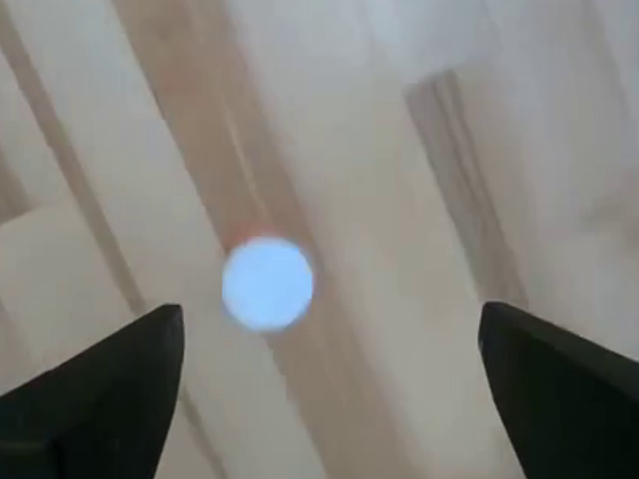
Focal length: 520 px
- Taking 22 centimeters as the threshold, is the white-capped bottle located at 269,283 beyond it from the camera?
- Nope.
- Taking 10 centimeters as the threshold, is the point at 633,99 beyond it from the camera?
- Yep.
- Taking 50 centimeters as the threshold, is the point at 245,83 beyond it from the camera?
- Nope.
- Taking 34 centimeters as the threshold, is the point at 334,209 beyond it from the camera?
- Nope.
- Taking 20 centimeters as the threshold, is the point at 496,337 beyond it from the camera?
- Nope.
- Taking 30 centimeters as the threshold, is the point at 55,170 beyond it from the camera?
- Nope.
